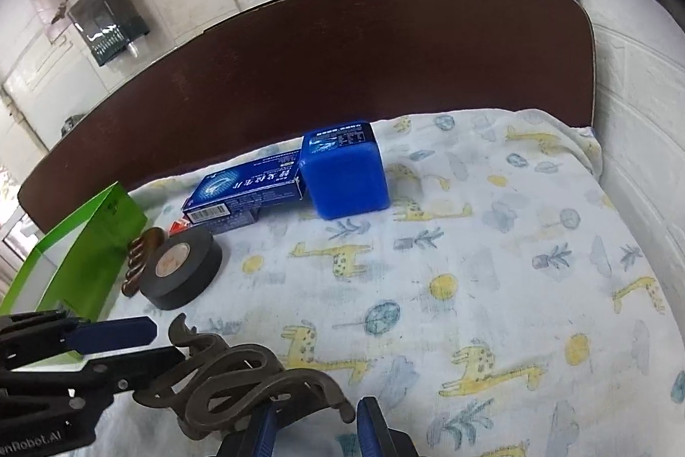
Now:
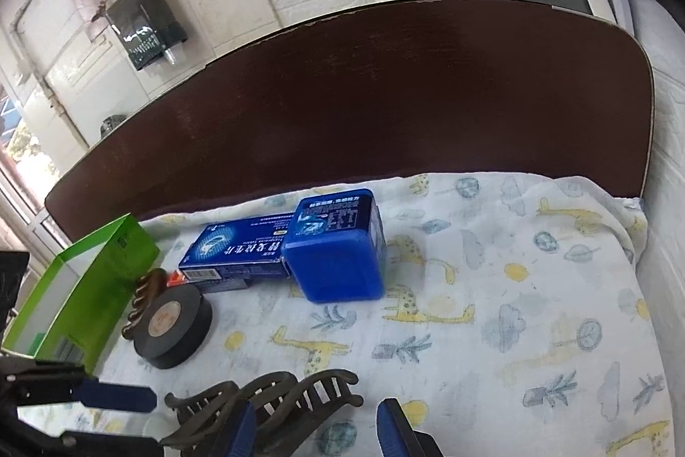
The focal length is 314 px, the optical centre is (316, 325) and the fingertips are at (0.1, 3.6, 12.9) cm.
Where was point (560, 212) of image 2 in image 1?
[525, 137]
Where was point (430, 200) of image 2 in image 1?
[413, 136]
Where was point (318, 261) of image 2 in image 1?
[334, 174]
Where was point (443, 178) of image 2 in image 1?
[422, 117]
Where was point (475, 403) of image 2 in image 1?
[494, 272]
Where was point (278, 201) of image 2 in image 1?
[271, 149]
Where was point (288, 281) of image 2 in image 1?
[298, 206]
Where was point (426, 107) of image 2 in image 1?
[402, 60]
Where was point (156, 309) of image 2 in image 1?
[160, 255]
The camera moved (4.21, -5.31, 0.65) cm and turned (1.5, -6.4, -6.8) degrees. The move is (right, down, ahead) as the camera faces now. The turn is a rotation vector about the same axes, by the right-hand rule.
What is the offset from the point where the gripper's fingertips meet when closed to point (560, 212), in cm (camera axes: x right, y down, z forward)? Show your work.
Match in image 1: (525, 137)
Lens distortion: too large to triangulate
Depth by eye ≈ 16.4 cm
Right of the camera ≈ 17.5 cm
Down from the camera ≈ -8.1 cm
From the fingertips = (right, down, depth) − fingertips = (17.5, -8.1, 16.4) − (0.1, 3.6, 12.9) = (17.4, -11.7, 3.5) cm
Would the fingertips close on that exact spot? no
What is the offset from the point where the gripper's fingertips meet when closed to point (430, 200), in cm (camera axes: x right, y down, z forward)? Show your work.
Match in image 1: (413, 136)
Lens distortion: too large to triangulate
Depth by eye ≈ 21.8 cm
Right of the camera ≈ 8.8 cm
Down from the camera ≈ -9.7 cm
From the fingertips = (right, down, depth) − fingertips = (8.8, -9.7, 21.8) − (0.1, 3.6, 12.9) = (8.7, -13.3, 8.9) cm
Would the fingertips close on that exact spot? no
